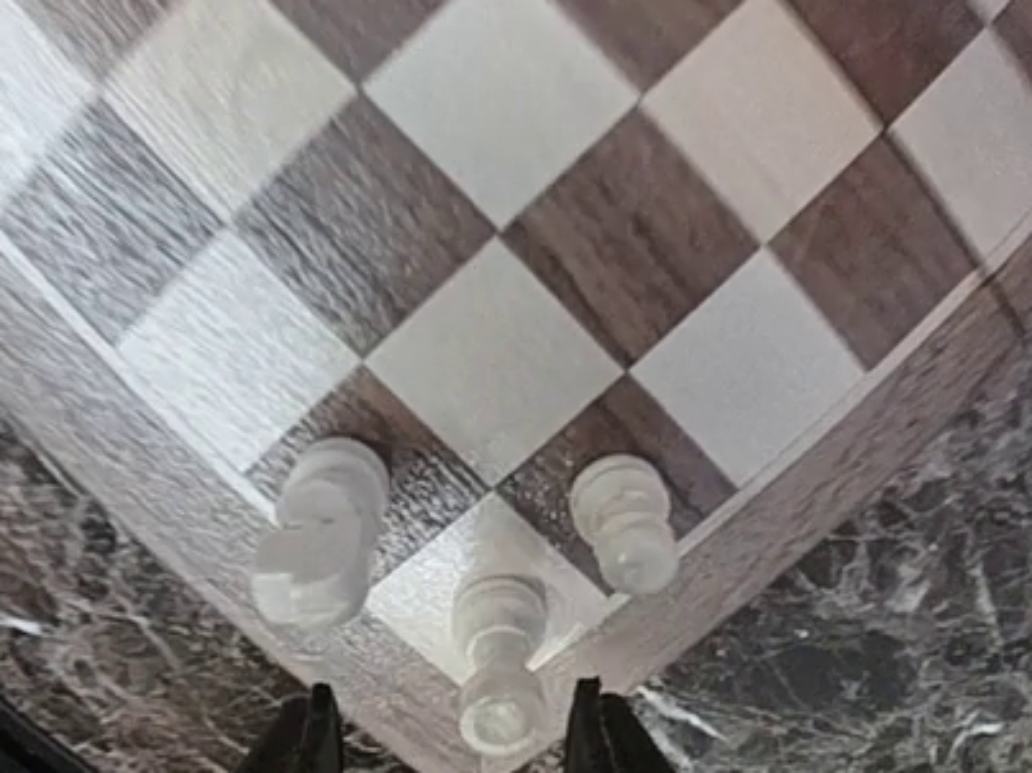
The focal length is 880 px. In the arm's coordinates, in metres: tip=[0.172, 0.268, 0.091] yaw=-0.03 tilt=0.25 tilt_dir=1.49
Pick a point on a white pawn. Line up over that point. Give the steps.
White pawn: pixel (311, 574)
Going straight down, the gripper lands at: (449, 533)
Offset right in the picture ~ -0.018 m
Offset up in the picture ~ 0.011 m, ignoring height (the point only appears below the landing spot because of the viewpoint)
Picture right, in the arm's axes = (cos(yaw), sin(yaw)) = (cos(-0.03), sin(-0.03)) = (1.000, -0.030)
Picture up, in the arm's axes = (-sin(yaw), cos(yaw)) = (0.030, 1.000)
Move = offset right * picture right + offset up * picture up = -0.018 * (1.000, -0.030) + 0.011 * (0.030, 1.000) = (-0.018, 0.012) m
Goal = tip + move = (0.172, 0.268) + (-0.018, 0.012) = (0.154, 0.280) m
Distance to move = sqrt((-0.018)**2 + 0.012**2) = 0.022 m
Lined up to begin with (within 0.02 m)? 0.022 >= 0.02, so no
